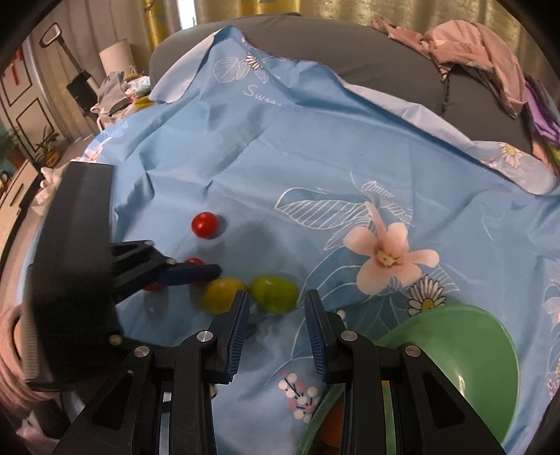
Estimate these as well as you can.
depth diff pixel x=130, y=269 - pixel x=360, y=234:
-0.053 meters
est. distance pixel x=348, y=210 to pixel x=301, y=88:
0.289 meters
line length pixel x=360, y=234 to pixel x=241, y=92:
0.393 meters
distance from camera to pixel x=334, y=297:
0.168 meters
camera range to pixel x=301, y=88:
0.335 meters
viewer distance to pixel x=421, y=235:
0.215 meters
